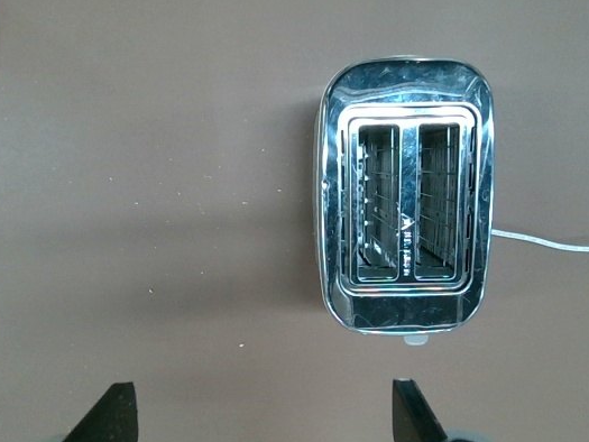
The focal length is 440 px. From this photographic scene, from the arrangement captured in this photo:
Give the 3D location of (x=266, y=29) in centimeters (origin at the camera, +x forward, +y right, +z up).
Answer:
(53.3, -3.4, 23.3)

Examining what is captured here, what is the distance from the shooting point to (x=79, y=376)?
0.595 metres

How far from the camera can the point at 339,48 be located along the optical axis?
535 mm

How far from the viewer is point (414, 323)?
15.65 inches

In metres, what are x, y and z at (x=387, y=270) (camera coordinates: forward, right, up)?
(0.406, 0.087, -0.047)

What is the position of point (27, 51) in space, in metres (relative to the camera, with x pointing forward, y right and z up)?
(0.538, -0.332, 0.211)

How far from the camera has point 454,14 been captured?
529 millimetres

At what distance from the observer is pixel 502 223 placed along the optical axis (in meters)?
0.561

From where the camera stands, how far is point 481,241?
0.390m

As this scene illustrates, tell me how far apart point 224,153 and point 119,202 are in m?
0.153

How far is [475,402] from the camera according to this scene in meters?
0.594

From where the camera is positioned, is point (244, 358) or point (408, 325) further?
point (244, 358)

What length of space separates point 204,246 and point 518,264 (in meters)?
0.413

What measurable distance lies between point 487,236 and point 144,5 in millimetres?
473

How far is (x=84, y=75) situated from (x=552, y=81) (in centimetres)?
58.1

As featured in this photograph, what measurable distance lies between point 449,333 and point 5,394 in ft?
2.048

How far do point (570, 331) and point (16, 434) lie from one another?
0.788 metres

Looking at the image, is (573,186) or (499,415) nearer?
(573,186)

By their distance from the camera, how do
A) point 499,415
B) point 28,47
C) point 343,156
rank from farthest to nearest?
1. point 499,415
2. point 28,47
3. point 343,156

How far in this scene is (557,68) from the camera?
53.5 centimetres

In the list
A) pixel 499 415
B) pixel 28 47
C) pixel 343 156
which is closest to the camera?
pixel 343 156

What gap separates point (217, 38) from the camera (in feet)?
1.754
